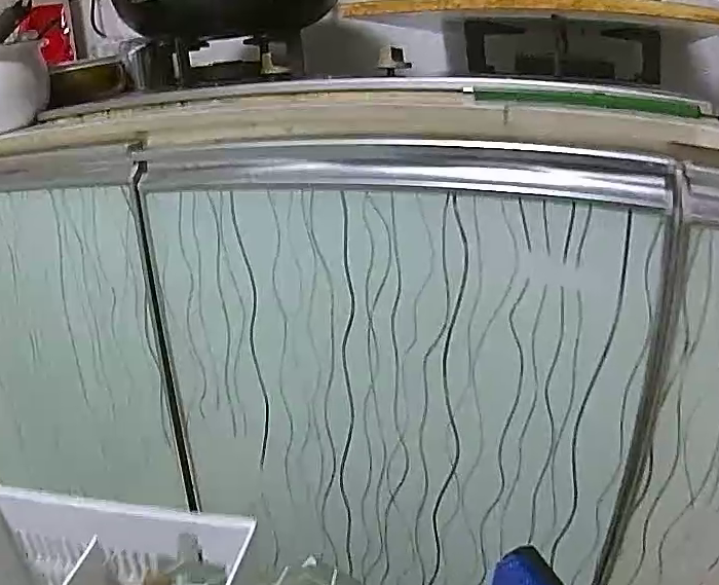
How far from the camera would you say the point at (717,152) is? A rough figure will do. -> 36 centimeters.
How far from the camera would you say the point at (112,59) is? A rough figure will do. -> 86 centimeters.
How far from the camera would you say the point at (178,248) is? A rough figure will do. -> 56 centimeters.
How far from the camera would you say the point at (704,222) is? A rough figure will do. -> 37 centimeters.
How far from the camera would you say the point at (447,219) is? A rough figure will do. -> 46 centimeters.
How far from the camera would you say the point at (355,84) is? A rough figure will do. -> 54 centimeters.
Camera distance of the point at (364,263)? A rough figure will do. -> 50 centimeters.
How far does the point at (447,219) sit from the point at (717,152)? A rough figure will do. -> 20 centimeters.
